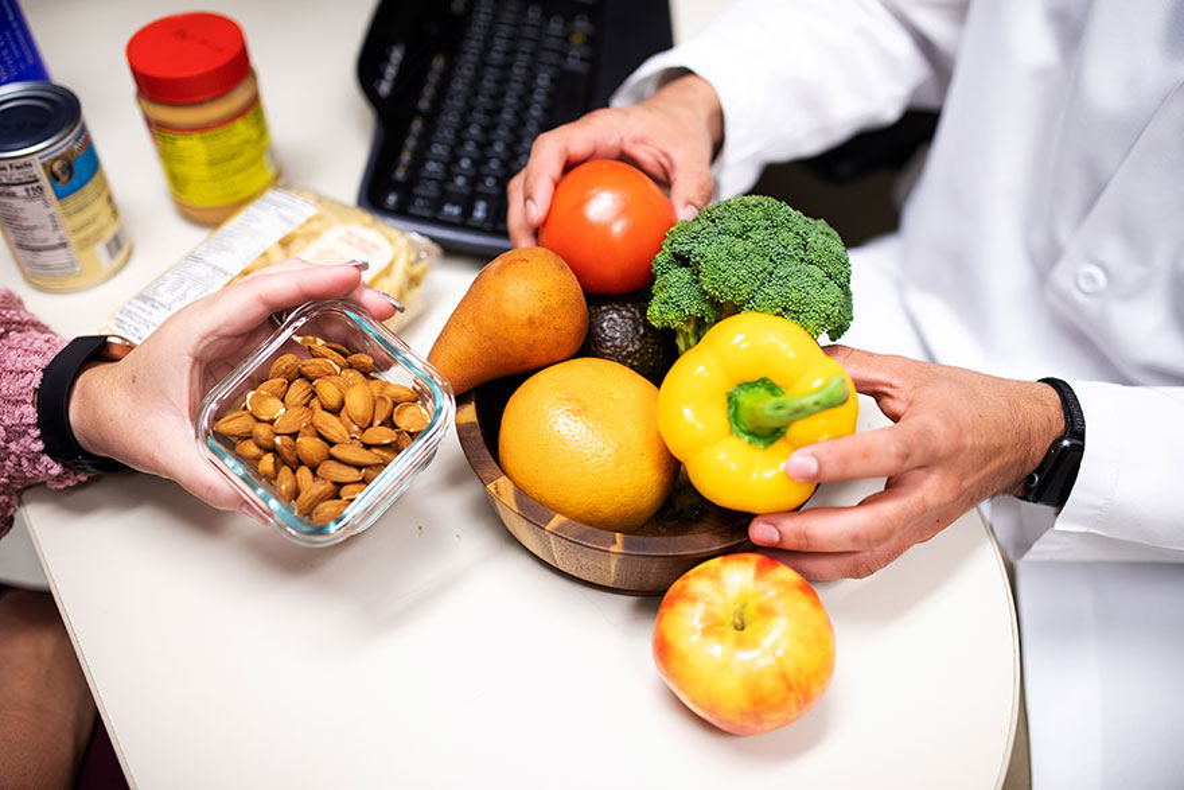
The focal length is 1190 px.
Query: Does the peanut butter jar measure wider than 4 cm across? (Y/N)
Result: Y
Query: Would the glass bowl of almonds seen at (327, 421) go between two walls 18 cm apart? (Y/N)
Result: Y
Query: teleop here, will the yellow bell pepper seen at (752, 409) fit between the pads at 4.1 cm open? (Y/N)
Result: N
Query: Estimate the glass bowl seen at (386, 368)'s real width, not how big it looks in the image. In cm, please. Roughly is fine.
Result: 11
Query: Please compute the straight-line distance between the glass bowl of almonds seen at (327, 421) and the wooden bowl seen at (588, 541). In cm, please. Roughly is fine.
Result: 14
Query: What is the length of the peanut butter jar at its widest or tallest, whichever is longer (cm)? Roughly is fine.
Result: 13
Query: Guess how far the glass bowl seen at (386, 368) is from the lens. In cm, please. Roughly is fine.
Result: 64
